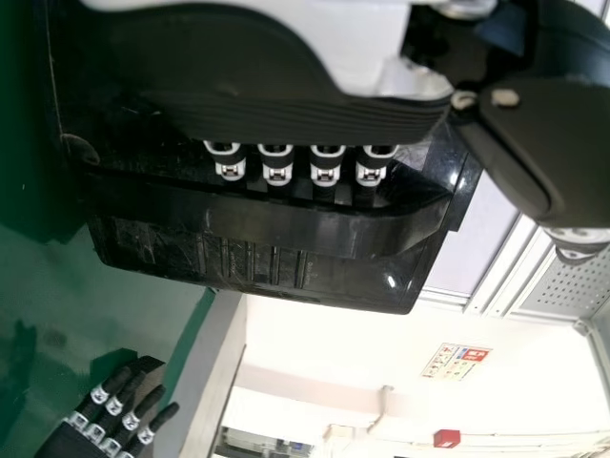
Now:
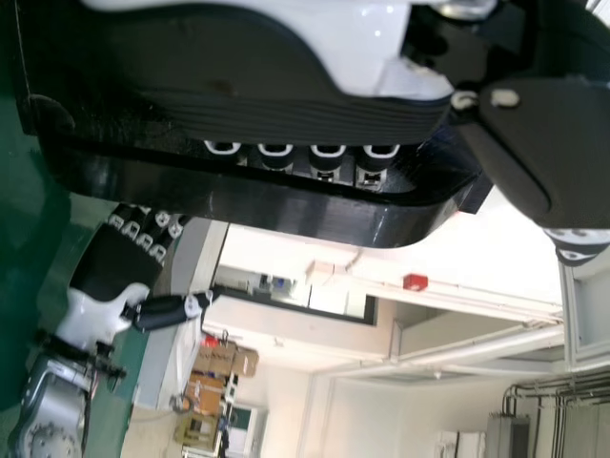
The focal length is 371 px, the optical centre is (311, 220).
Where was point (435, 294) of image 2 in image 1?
[469, 447]
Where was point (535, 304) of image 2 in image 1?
[579, 437]
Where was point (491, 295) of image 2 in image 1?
[530, 437]
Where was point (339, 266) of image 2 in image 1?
[360, 428]
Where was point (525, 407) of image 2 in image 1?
out of view
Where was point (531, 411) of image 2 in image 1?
out of view
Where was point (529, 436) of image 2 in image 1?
out of view
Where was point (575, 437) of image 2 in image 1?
out of view
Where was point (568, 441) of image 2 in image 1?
out of view
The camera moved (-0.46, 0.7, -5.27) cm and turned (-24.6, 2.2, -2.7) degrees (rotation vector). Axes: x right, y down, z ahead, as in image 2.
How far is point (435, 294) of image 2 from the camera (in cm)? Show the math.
Match in image 1: (469, 447)
Lens distortion: too large to triangulate
Depth by eye ≈ 130.6 cm
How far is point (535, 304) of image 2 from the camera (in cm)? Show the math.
Match in image 1: (579, 437)
Lens distortion: too large to triangulate
Depth by eye ≈ 137.8 cm
